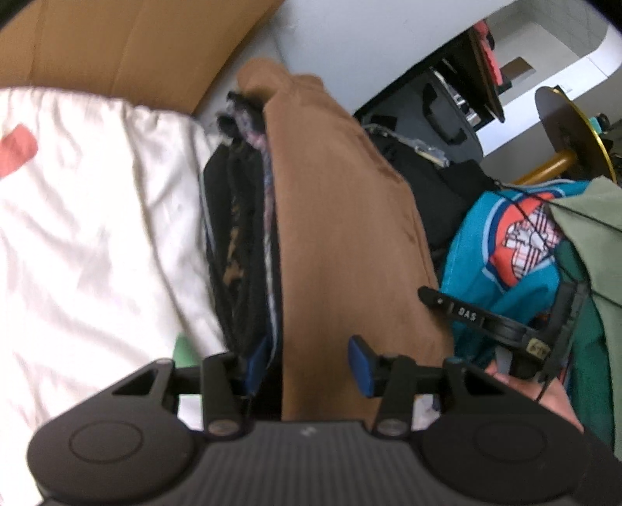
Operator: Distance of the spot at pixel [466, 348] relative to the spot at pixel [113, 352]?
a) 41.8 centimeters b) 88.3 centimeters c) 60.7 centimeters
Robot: a) 41.8 centimeters
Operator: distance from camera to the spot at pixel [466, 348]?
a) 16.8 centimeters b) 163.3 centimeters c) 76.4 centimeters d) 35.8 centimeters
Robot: d) 35.8 centimeters
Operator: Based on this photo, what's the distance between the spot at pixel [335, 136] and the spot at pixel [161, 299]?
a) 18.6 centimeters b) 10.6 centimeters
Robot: a) 18.6 centimeters
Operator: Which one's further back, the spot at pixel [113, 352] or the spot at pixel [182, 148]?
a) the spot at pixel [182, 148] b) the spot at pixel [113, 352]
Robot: a) the spot at pixel [182, 148]
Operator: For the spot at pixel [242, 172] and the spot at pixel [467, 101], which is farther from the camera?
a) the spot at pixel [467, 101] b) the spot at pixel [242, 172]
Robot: a) the spot at pixel [467, 101]
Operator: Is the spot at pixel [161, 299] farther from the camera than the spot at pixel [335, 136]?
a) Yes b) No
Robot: b) No
